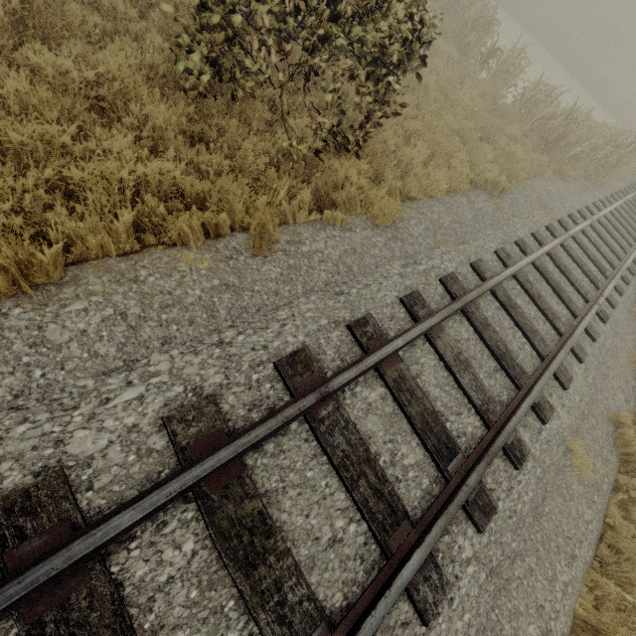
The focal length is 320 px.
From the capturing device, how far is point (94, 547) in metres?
1.81

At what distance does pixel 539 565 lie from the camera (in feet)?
11.6

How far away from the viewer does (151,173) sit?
3656 millimetres

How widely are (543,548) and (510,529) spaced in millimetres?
676

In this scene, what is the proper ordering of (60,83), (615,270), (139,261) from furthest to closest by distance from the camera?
(615,270) → (60,83) → (139,261)

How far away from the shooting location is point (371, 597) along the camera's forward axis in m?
2.45

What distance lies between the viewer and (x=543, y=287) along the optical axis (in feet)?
21.0

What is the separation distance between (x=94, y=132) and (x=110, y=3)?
3171 millimetres

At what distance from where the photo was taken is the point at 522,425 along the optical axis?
13.9 ft

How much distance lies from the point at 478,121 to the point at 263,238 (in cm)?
955

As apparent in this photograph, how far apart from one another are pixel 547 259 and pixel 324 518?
739 centimetres

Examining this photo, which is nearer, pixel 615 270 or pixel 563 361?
pixel 563 361

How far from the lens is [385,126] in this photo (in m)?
6.86

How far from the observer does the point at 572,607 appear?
3555 mm

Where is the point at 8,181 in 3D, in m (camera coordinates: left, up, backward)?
(2.85, 1.26, -2.93)

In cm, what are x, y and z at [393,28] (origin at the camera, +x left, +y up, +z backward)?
(-99, 383, -420)

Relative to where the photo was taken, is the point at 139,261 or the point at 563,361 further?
the point at 563,361

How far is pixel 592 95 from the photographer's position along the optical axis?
32.9 meters

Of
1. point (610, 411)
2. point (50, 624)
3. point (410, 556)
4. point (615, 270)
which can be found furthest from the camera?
point (615, 270)

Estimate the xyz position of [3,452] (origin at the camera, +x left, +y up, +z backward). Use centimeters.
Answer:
(198, -85, -201)

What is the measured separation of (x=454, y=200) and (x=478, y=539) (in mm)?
6164

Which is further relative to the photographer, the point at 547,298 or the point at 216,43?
the point at 547,298
